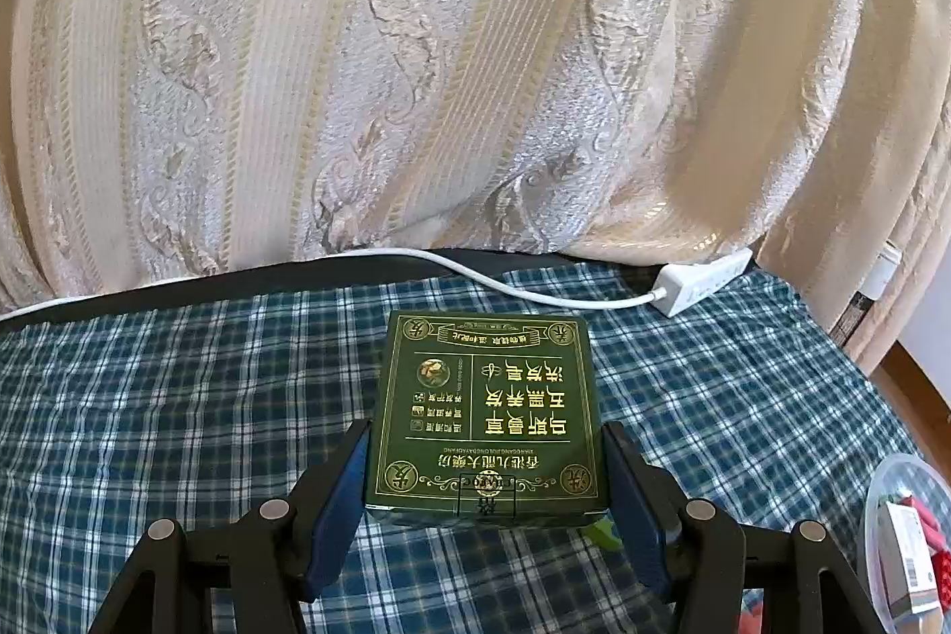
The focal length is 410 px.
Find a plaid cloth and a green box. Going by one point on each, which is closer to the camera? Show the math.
Plaid cloth: at (765, 440), depth ≈ 26.8 cm
Green box: at (485, 425), depth ≈ 11.1 cm
Compare the depths: 11.1 < 26.8
Closer to the camera: green box
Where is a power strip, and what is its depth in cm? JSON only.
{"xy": [687, 283], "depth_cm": 35.3}
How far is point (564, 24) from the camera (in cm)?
21.2
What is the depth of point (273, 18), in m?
0.209
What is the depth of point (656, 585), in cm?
6.4
